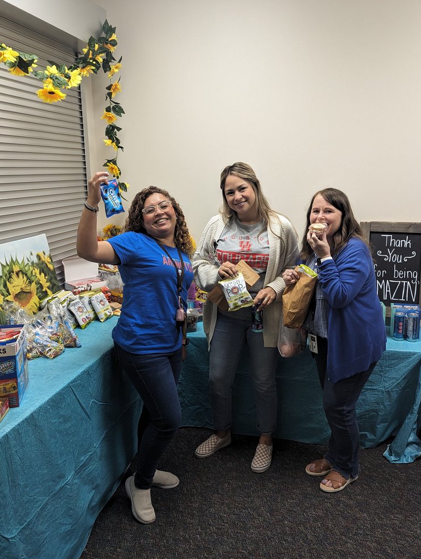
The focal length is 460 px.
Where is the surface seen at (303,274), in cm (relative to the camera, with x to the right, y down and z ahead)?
(42, -2, 205)

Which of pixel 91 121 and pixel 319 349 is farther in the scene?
pixel 91 121

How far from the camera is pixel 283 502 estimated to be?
86.4 inches

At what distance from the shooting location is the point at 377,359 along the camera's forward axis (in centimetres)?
206

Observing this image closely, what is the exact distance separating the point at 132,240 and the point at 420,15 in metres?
2.08

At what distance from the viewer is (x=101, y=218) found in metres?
3.24

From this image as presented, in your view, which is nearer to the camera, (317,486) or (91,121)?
(317,486)

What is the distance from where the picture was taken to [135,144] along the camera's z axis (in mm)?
3049

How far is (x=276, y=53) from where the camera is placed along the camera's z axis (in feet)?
8.97

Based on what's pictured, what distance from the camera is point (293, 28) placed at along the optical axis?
2.68 m

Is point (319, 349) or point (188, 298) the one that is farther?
point (188, 298)

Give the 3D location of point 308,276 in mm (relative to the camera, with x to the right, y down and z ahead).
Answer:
(437, -14, 2015)

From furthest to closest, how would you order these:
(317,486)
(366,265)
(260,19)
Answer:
(260,19) → (317,486) → (366,265)

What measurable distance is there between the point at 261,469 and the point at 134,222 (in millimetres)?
1437

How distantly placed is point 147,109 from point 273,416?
6.80ft

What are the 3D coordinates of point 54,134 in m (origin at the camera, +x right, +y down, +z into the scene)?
(-0.92, -0.86, 2.73)

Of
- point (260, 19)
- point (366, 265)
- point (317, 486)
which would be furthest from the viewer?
point (260, 19)

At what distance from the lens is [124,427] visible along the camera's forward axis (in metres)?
2.36

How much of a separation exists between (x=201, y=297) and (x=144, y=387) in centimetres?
88

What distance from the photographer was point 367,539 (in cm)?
195

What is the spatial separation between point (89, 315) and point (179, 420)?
83 centimetres

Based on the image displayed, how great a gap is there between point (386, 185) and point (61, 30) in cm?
204

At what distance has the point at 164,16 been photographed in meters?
2.84
